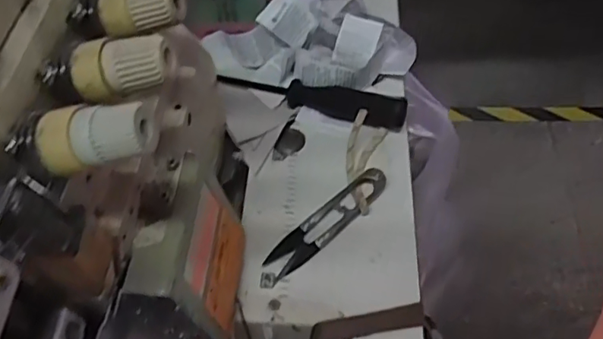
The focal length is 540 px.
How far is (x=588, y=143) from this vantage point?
53.27 inches

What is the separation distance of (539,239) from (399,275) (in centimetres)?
94.0

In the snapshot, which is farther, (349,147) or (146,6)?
(349,147)

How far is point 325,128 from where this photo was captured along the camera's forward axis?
409mm

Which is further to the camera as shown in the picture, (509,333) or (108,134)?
(509,333)

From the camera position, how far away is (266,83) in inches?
16.78

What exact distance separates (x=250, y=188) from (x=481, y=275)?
0.85 meters

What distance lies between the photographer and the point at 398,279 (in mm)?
336

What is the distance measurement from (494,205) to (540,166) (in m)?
0.20

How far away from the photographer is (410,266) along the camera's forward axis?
0.34 meters

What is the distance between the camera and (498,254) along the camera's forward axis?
112.7 cm

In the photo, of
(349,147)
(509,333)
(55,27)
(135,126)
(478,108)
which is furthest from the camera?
(478,108)

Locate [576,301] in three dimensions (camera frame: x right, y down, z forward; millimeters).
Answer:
(559, 268, 1113)

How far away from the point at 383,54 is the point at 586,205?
3.293ft

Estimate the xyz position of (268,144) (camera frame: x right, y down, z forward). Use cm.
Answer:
(-2.4, -1.8, 40.0)

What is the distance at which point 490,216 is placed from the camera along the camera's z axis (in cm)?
115.5

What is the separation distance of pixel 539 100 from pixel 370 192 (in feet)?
4.01

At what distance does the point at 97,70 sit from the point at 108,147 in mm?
36

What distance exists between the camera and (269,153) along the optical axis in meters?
0.40

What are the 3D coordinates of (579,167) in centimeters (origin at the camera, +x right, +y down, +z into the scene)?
(66.7, -0.5, 131.4)

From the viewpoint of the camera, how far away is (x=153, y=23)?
21.5 cm

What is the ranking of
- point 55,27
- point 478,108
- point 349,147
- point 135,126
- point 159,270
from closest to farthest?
point 135,126 → point 55,27 → point 159,270 → point 349,147 → point 478,108

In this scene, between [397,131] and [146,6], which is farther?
[397,131]
